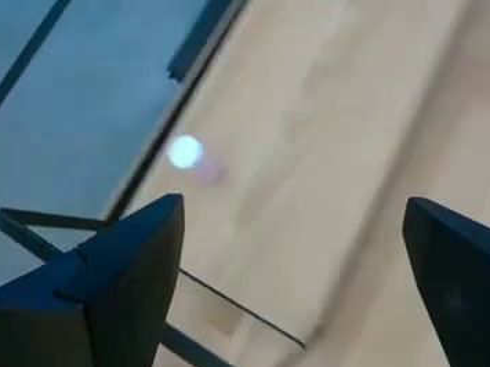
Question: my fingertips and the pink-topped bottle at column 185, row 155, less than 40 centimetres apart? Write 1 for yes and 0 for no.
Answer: 1

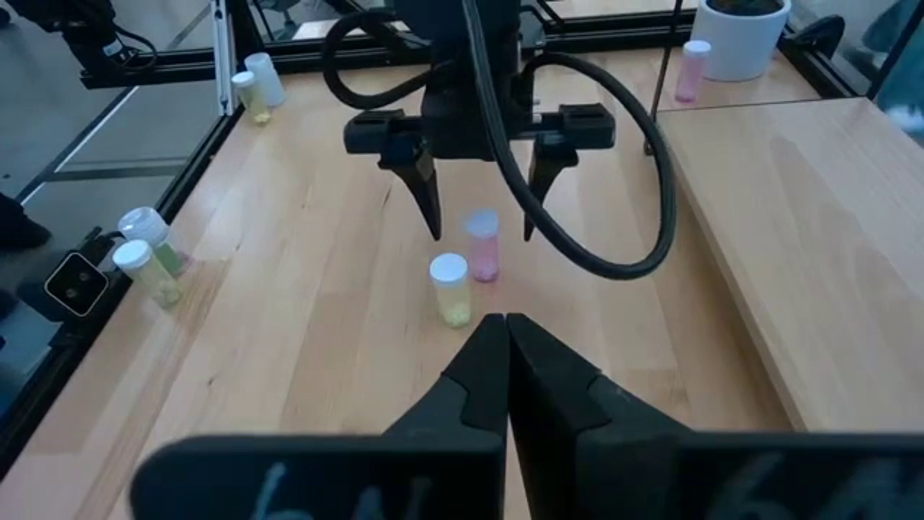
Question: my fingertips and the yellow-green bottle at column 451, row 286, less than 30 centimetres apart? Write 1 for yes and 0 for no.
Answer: 1

